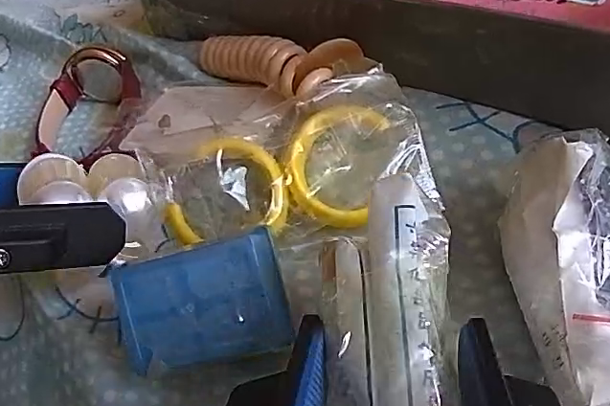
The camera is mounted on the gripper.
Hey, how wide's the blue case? 2.9 centimetres.
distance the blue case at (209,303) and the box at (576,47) 11.7 centimetres.
